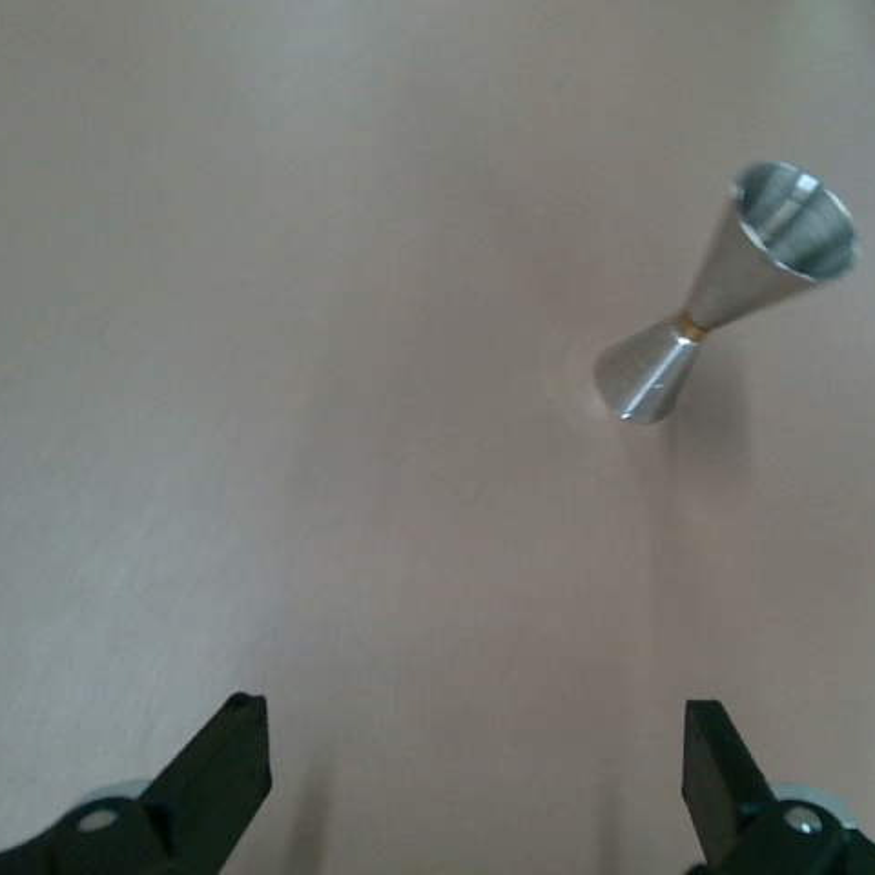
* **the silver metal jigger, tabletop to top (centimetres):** 11.0
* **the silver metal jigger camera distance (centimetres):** 23.9
